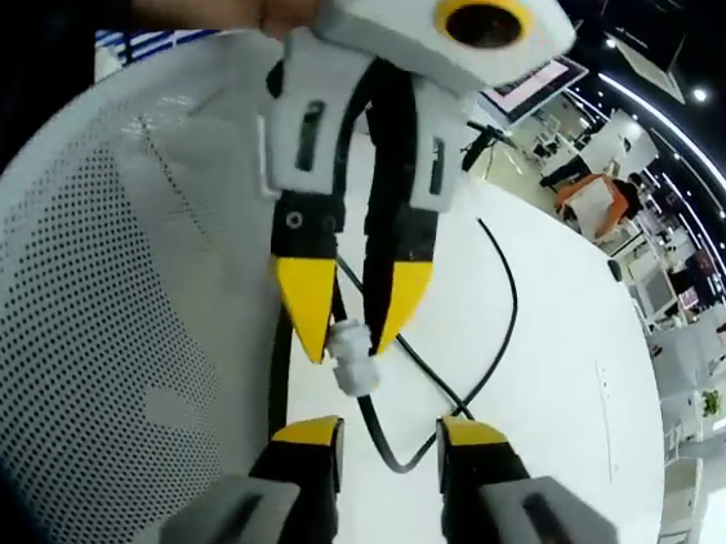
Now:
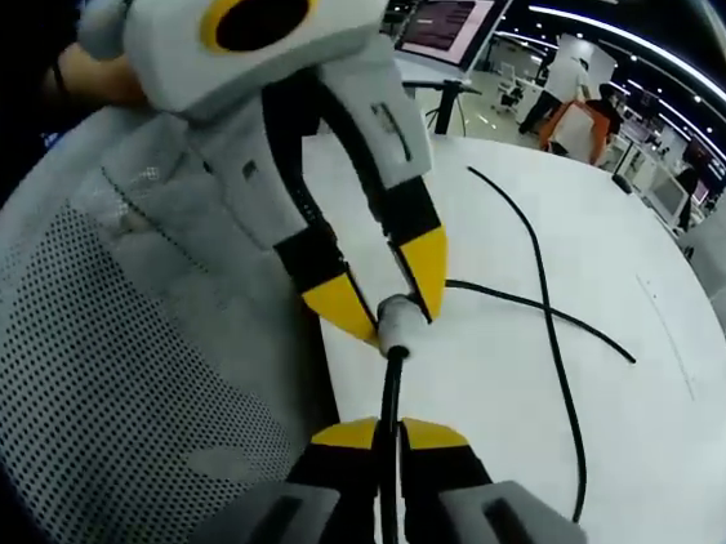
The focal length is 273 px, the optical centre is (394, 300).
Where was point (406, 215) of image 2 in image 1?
moved
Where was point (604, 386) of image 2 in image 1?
[530, 451]
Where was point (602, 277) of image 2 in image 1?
[563, 355]
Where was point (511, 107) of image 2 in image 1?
[541, 158]
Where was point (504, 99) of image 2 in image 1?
[538, 149]
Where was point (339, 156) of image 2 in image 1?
[365, 164]
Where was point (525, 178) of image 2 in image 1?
[526, 241]
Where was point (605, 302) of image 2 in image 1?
[557, 378]
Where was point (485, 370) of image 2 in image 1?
[430, 408]
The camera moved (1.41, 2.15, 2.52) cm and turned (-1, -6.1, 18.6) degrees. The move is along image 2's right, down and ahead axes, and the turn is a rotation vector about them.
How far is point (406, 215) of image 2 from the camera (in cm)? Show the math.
Match in image 1: it moved, so can't triangulate
Depth ≈ 10.6 cm
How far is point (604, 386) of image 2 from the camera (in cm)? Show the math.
Match in image 1: (530, 451)
Lens distortion: too large to triangulate
Depth ≈ 23.9 cm
